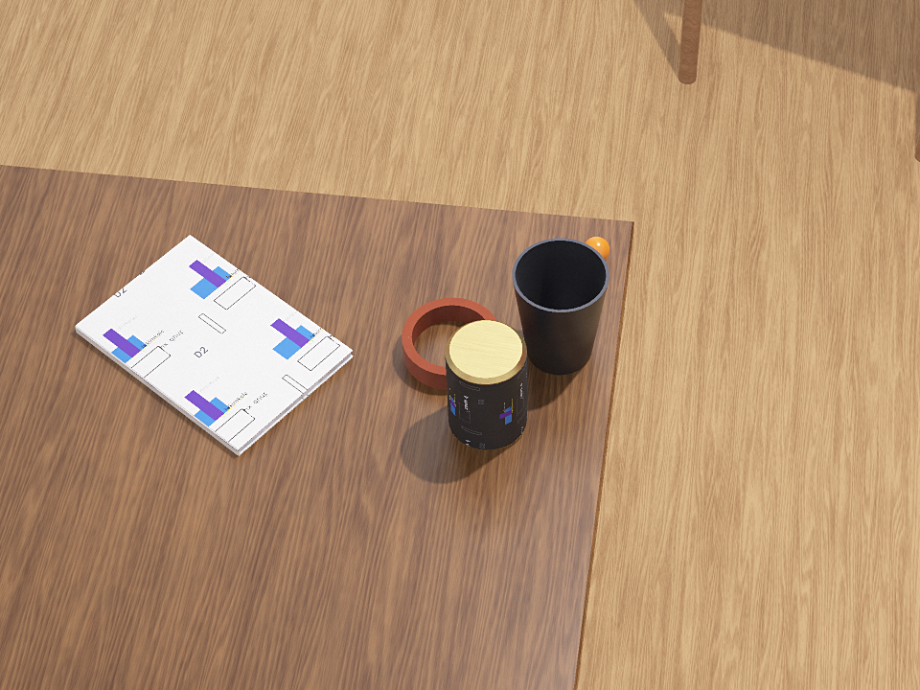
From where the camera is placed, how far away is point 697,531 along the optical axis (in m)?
2.754

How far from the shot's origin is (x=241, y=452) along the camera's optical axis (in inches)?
78.45

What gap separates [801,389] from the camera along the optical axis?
2892 millimetres

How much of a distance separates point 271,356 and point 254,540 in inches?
8.03

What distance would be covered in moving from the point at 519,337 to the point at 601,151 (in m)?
1.285

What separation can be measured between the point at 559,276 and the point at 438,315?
12.9cm

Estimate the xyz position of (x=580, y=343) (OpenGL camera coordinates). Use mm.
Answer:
(113, 1, -2001)

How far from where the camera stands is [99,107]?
3.259 m

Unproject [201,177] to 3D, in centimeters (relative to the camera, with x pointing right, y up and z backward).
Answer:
(-38.3, 24.8, -316.3)

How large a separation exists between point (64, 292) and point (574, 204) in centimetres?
114.8

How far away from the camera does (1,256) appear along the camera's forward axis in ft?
7.063

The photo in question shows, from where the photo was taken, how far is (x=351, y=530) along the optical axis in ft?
6.355

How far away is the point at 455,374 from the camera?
1912 mm

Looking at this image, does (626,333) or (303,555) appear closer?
(303,555)

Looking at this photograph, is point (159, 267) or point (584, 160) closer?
point (159, 267)

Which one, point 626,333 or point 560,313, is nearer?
point 560,313

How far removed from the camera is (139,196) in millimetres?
2198
